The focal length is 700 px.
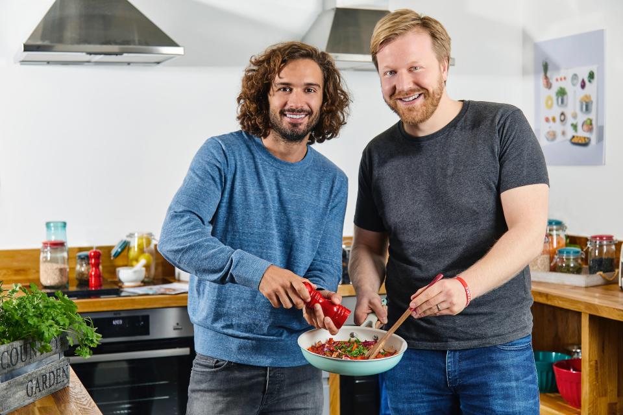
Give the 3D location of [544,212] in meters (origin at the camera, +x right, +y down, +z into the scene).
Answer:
(0.55, 0.01, 1.65)

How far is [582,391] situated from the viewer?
2.69 m

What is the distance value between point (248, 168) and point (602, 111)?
211 cm

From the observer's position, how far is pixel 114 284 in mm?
3154

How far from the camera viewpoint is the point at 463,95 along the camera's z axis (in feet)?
12.7

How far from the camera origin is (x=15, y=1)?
3156 mm

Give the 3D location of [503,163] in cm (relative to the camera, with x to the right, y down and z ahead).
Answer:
(46, -10, 168)

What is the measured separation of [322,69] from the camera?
1.95m

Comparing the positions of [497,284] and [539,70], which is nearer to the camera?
[497,284]

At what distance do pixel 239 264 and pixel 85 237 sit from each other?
1937mm

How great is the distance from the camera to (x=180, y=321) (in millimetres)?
2869

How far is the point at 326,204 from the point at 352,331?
347 millimetres

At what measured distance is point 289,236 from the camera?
183cm

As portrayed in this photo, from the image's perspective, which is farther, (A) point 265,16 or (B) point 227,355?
(A) point 265,16

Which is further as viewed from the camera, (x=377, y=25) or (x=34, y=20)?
(x=34, y=20)

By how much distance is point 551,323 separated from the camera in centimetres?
334

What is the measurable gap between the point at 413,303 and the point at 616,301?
1342 millimetres

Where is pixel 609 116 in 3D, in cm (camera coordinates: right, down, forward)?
(137, -42, 322)

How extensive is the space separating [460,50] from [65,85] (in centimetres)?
207

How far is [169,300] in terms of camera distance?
2852mm

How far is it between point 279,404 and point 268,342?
18 cm
